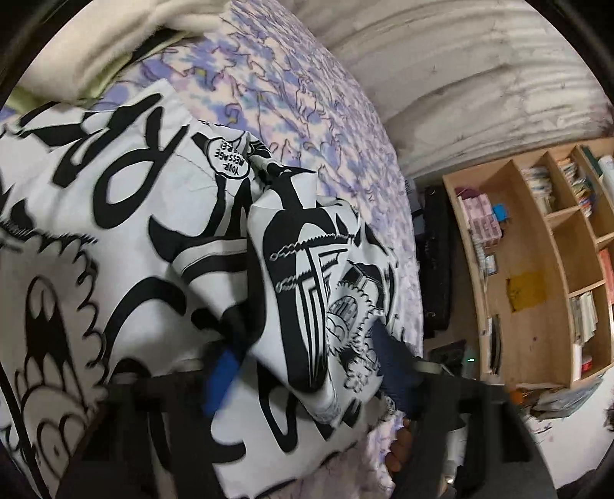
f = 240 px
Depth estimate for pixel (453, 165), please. From the viewpoint of this photo, pixel (453, 165) is 1.115 m away.
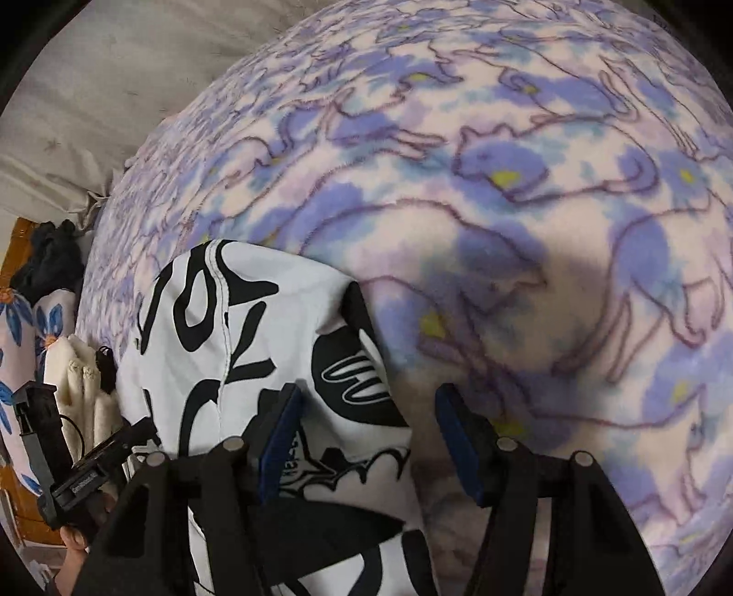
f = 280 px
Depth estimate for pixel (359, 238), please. From the viewpoint of this photo, pixel (359, 238) is 0.136 m away.
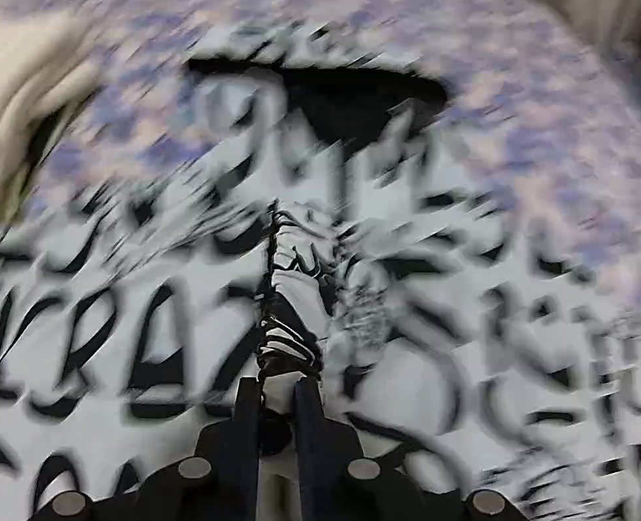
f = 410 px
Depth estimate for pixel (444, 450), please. From the viewpoint of this photo, pixel (444, 450) is 0.237 m away.
